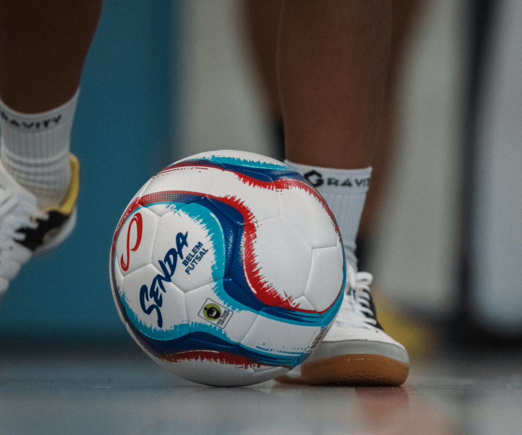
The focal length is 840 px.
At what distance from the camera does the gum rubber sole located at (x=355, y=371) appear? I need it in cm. About 75.6 cm.
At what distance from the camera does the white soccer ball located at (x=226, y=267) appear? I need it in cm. About 66.6 cm.
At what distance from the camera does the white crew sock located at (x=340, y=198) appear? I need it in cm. About 86.6 cm.
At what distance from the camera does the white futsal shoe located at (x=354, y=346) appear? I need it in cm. About 76.7 cm.
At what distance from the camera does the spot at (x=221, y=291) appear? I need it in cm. About 66.6 cm.
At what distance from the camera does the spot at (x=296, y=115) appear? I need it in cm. About 87.3 cm.
